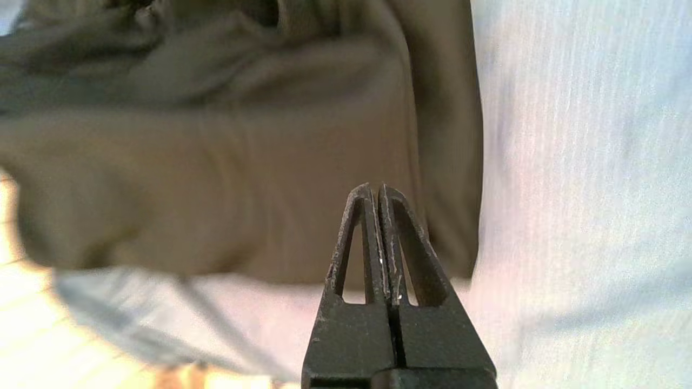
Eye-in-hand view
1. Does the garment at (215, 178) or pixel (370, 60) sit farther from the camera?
The garment at (215, 178).
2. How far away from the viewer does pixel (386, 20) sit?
21 centimetres.
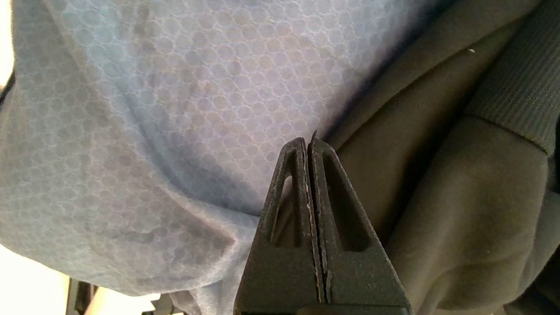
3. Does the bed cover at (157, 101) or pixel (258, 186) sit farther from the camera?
Pixel (258, 186).
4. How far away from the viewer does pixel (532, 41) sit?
15 centimetres.
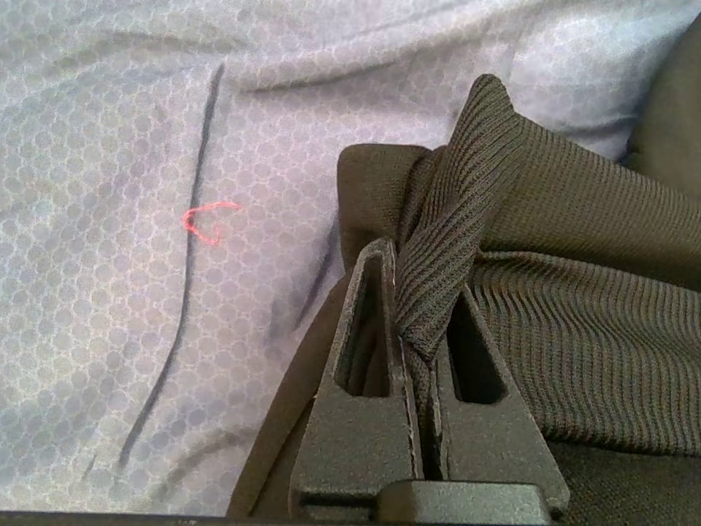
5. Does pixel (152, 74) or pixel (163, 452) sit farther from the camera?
Pixel (152, 74).
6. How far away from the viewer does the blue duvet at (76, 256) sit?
22 centimetres.
